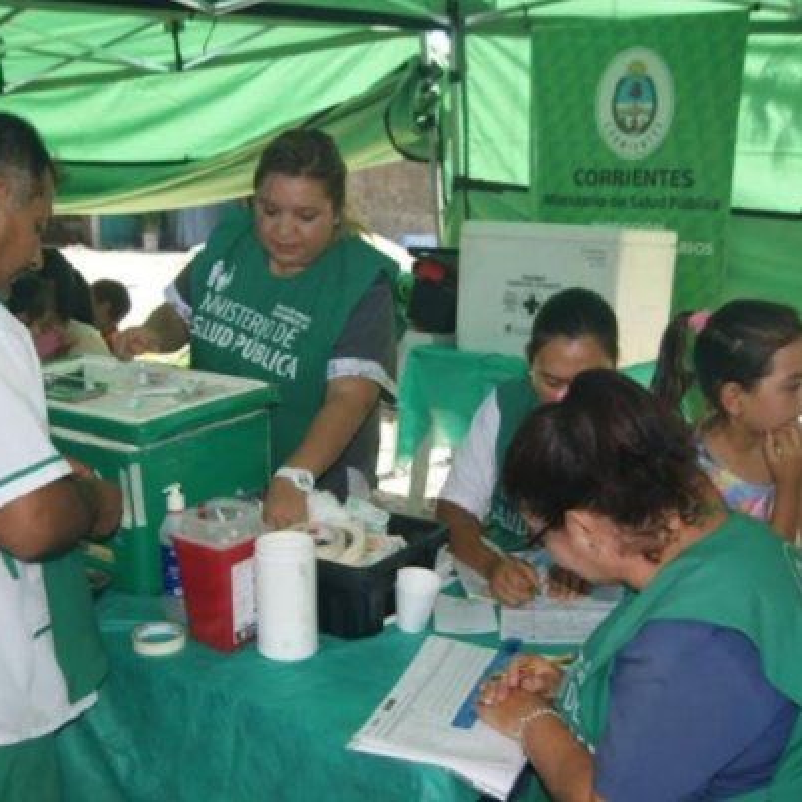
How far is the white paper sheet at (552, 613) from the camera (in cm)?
161.9
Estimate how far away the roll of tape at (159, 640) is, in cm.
159.9
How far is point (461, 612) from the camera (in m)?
1.659
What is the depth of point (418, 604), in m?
1.587
